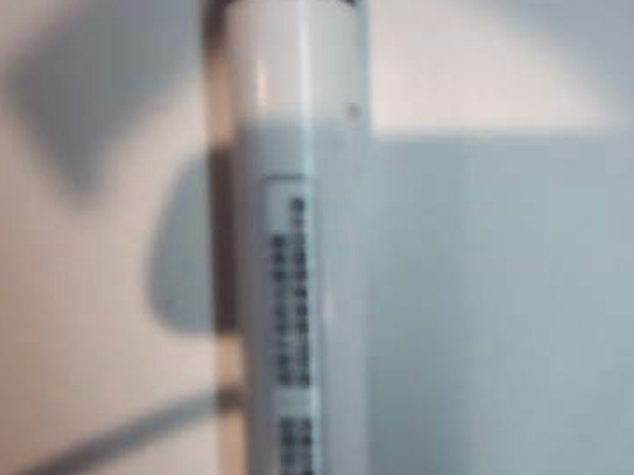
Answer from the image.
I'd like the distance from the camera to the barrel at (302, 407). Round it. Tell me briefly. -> The estimated depth of the barrel at (302, 407) from the camera is 9cm.
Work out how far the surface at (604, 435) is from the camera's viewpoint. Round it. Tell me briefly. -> The camera sees the surface at (604, 435) at a depth of 10cm.
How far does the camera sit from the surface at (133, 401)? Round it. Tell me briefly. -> The surface at (133, 401) is at a depth of 10cm.
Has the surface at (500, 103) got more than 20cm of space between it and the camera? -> nope
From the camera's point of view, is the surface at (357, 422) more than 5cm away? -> yep
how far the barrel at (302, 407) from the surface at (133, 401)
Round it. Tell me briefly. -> As the crow flies, the barrel at (302, 407) to the surface at (133, 401) is 3cm.
